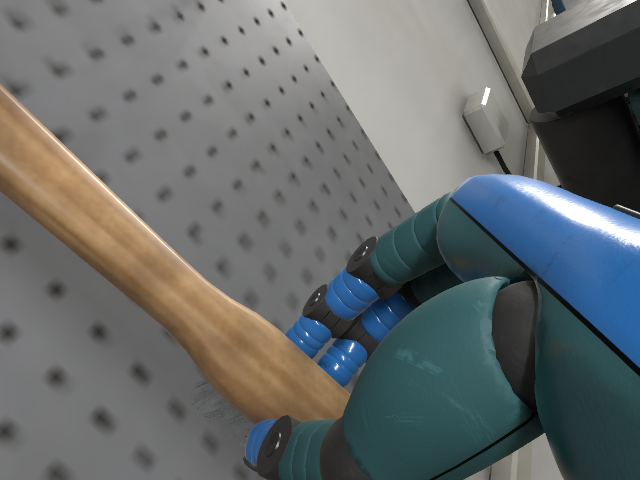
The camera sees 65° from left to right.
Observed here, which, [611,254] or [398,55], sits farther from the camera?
[398,55]

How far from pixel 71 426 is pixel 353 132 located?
32.5cm

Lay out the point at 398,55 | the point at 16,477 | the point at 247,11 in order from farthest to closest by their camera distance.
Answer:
the point at 398,55
the point at 247,11
the point at 16,477

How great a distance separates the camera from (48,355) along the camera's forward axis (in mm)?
198

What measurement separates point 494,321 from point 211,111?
26.4 centimetres

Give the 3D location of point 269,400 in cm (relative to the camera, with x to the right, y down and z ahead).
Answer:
(-1.6, 5.1, 15.8)

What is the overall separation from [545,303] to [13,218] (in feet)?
0.670

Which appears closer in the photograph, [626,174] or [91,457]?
[91,457]

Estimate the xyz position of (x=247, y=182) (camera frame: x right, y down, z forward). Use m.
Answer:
(-0.046, -0.037, 0.317)

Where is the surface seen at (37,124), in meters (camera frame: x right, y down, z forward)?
(-0.083, -0.034, 0.147)

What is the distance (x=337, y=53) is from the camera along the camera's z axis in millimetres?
516

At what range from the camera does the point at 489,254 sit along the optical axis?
0.099 metres

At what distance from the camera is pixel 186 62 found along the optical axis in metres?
0.306

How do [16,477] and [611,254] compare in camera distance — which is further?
[16,477]

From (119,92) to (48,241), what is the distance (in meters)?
0.093

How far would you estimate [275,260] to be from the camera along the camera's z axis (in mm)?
316

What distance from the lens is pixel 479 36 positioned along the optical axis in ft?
3.347

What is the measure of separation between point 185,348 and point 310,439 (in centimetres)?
5.7

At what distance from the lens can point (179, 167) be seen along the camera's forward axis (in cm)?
27.7

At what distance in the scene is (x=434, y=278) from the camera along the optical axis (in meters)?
0.165

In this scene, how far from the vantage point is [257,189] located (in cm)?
32.2

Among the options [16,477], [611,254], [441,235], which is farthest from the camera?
[16,477]

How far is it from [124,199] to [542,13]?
202.1cm
